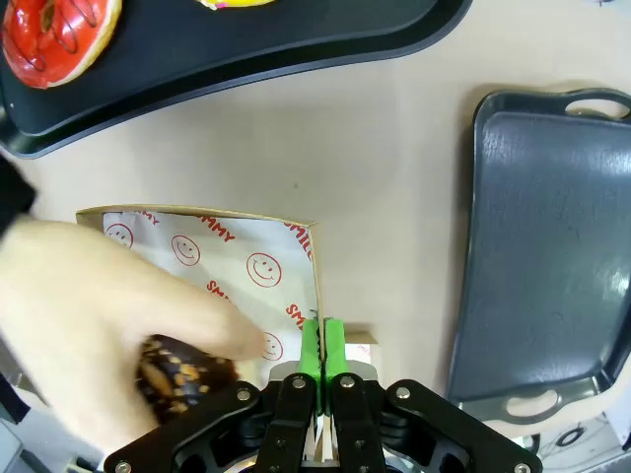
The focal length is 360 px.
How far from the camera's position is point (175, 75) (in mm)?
265

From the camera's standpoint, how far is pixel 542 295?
1.093ft

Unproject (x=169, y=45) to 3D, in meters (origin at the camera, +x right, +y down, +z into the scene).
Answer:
(-0.125, -0.168, 0.252)

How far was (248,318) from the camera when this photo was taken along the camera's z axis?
15.8 cm

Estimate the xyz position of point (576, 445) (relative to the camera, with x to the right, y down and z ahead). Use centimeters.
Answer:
(171.3, 133.4, 163.5)

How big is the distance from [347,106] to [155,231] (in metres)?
0.190

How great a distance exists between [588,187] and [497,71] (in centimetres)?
15.0

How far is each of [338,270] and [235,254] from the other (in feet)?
0.652

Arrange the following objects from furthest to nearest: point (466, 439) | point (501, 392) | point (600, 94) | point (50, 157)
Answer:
1. point (501, 392)
2. point (50, 157)
3. point (600, 94)
4. point (466, 439)

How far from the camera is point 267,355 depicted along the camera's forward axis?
166mm

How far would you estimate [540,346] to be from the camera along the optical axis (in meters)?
0.364

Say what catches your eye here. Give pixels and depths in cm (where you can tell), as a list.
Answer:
- yellow-glazed donut (236,3)
- paper-lined cardboard box (232,258): 15.3 cm
- red-glazed donut (51,35)
- chocolate sprinkled donut (183,374)

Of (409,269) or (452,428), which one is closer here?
(452,428)

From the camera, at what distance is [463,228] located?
0.314 metres

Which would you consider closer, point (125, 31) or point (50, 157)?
point (125, 31)

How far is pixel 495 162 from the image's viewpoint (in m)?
0.282

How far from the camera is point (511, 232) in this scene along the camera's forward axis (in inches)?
12.08

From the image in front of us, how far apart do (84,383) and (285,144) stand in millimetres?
237
